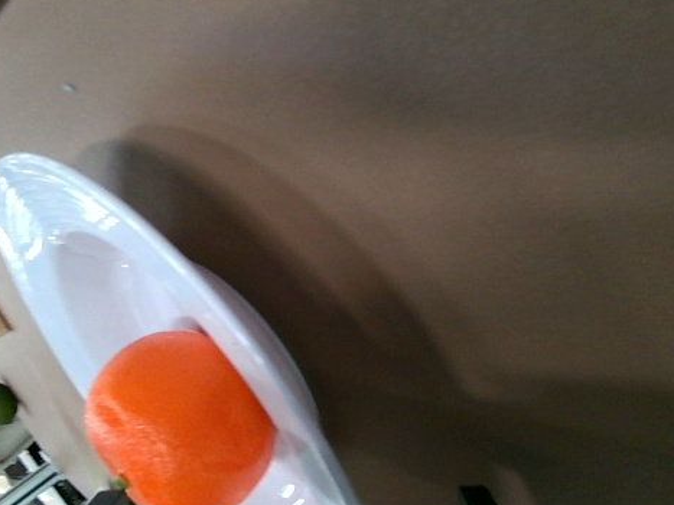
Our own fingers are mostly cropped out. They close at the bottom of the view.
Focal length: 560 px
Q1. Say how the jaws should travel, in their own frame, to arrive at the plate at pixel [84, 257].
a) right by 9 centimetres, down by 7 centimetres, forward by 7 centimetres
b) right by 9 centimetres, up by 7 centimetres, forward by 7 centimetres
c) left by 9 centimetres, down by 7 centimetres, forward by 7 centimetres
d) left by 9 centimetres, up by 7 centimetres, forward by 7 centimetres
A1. d)

